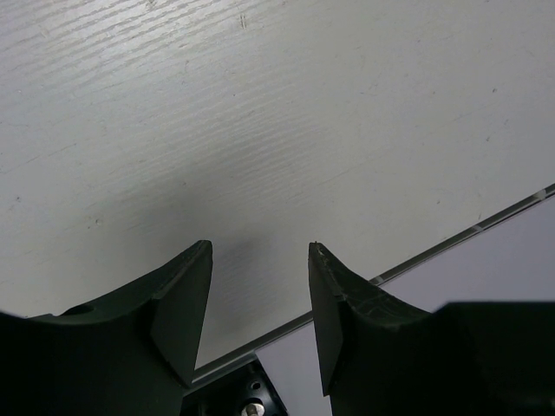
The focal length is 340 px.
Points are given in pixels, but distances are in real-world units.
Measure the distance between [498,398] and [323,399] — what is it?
0.303 metres

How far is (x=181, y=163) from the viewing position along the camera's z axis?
0.666ft

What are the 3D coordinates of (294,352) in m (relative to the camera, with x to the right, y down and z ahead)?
(0.019, 0.111, 0.268)

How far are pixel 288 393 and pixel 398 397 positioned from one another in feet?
0.851

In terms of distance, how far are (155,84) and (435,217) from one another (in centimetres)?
22.1

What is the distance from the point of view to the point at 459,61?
22.9cm

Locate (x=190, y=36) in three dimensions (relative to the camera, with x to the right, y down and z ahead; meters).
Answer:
(-0.044, -0.095, 0.183)

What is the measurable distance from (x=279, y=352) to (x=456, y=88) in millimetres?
233

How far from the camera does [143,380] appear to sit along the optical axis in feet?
0.245

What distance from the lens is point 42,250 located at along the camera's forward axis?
0.198 metres

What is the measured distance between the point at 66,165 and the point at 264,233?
4.89 inches

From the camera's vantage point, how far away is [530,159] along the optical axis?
0.273 meters

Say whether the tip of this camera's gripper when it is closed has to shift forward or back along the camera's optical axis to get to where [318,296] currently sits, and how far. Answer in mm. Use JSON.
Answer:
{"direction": "back", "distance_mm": 36}

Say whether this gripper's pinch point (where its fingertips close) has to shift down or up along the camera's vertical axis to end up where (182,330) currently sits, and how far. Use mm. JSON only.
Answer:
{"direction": "down", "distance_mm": 20}

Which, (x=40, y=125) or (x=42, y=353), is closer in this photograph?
(x=42, y=353)

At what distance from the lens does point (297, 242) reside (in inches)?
9.46

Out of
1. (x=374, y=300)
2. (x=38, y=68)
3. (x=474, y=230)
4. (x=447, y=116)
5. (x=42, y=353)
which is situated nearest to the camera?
(x=42, y=353)

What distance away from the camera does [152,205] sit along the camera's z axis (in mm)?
206

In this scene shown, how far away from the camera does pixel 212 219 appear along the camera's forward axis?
219 millimetres

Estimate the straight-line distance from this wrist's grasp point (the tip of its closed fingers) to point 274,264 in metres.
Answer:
0.094

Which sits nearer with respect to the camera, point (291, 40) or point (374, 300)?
point (374, 300)

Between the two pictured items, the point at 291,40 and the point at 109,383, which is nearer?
the point at 109,383

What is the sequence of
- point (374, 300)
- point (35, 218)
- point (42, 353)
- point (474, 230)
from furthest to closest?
point (474, 230) → point (35, 218) → point (374, 300) → point (42, 353)

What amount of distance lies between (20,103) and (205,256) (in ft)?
0.428

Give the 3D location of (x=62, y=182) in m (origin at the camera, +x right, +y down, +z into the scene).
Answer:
(-0.117, -0.016, 0.189)

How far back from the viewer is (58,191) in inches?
7.48

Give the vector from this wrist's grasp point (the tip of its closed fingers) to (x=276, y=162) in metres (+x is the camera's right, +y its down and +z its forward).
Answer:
(0.009, -0.048, 0.069)
